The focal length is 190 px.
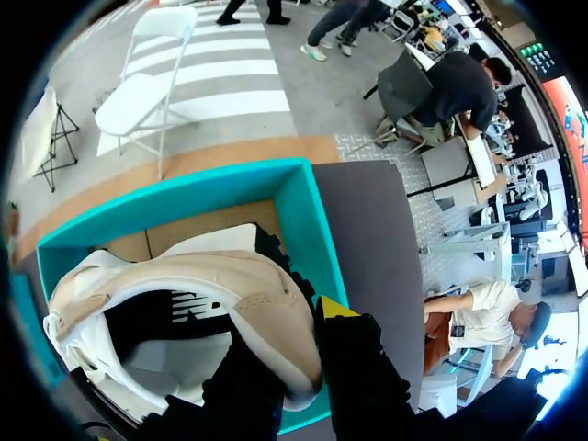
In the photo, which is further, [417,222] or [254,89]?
[417,222]

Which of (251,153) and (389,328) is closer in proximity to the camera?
(389,328)

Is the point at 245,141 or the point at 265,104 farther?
the point at 265,104

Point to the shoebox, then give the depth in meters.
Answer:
(299, 216), 0.212 meters

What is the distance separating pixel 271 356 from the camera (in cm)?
6.3

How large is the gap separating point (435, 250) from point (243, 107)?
1.84 metres

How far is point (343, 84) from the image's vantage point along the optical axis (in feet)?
4.76

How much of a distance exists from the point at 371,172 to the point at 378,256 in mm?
180

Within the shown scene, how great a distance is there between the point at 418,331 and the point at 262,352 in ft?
1.72

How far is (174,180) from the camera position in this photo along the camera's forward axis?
0.423ft

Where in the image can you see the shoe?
[185, 294]

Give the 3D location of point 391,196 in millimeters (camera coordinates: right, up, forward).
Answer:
(192, 68, 405)

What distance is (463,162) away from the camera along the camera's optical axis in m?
1.27

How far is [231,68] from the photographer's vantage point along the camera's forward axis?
1.06 m

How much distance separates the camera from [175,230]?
23.5cm

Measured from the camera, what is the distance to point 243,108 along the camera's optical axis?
1.08 metres

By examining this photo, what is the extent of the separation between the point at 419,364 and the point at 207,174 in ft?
2.27

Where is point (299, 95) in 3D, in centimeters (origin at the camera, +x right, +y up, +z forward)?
(-6.0, 101.5, 125.1)

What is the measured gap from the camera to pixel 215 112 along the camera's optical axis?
1.00 meters
